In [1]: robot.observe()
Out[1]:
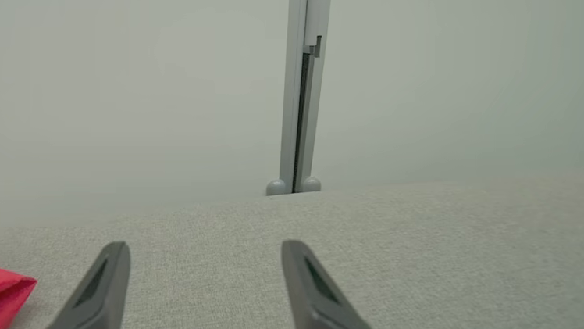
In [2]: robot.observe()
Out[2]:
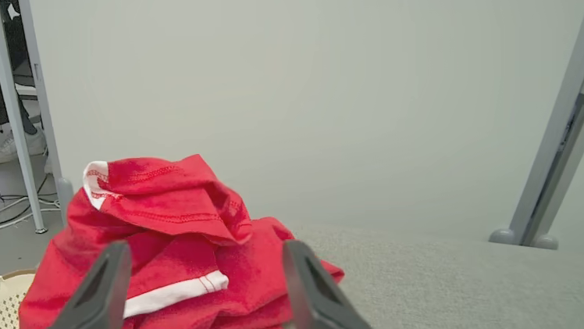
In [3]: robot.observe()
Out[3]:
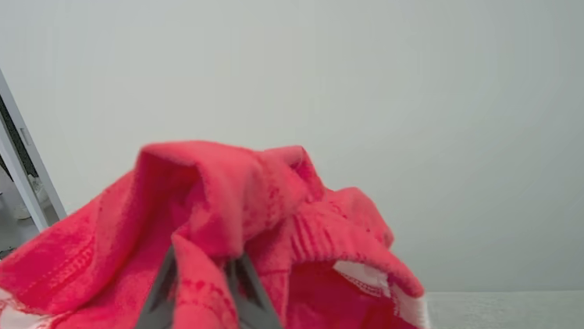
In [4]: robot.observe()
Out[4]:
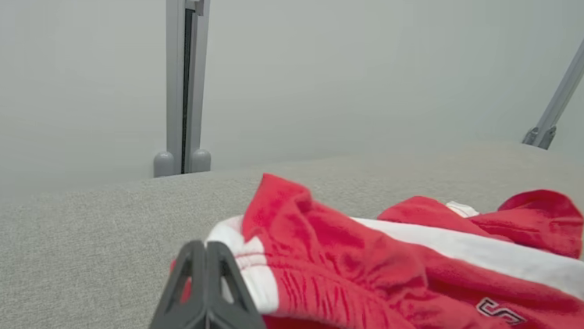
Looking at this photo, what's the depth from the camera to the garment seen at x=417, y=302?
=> around 6.3 inches
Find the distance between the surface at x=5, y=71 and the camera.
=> around 19.9 inches
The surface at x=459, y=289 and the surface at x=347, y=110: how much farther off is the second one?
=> around 26.1 inches
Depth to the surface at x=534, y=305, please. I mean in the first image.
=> around 11.2 inches
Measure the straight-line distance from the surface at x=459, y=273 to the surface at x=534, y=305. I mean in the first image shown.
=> around 2.0 inches
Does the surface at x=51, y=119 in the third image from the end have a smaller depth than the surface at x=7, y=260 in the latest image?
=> no
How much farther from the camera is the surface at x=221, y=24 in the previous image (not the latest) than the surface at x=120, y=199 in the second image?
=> 11.7 inches
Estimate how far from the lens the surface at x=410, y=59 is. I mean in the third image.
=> around 21.3 inches
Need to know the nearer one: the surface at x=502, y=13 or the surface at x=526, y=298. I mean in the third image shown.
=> the surface at x=526, y=298
